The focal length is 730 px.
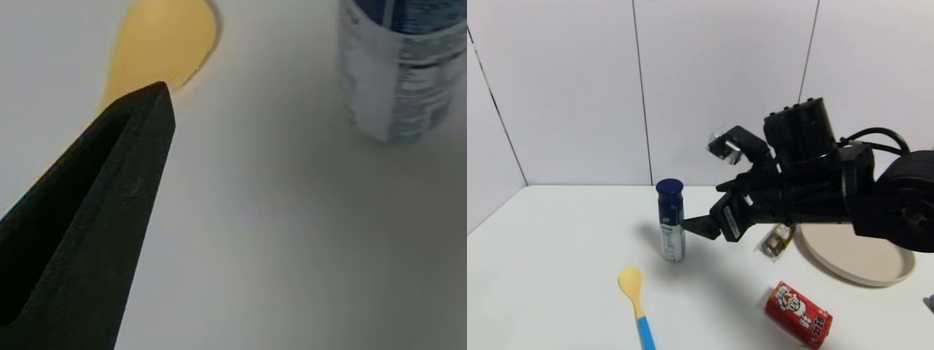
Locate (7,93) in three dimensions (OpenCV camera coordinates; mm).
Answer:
(-96, -36, 342)

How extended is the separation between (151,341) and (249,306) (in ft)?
0.130

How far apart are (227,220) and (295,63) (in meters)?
0.078

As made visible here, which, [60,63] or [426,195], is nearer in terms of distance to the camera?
[426,195]

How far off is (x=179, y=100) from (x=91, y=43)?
0.050 m

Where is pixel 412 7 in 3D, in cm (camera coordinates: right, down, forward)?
(5.0, -4.7, 19.7)

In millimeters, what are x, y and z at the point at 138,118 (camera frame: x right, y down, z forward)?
(-14, -9, 119)

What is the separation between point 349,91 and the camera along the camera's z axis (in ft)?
0.925

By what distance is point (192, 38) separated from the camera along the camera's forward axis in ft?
1.114

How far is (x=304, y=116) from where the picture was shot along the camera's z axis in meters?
0.324

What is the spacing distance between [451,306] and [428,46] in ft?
0.400

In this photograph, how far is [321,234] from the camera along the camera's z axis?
1.004 feet

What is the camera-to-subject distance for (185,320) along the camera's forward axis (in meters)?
0.301

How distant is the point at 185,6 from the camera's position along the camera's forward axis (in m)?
0.346

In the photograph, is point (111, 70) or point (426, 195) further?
point (111, 70)

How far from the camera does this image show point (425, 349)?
0.286 metres

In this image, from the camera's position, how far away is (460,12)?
0.202 metres

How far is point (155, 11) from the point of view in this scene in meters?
0.347

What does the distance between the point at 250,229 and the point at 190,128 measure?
53mm

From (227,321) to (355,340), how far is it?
0.051 m
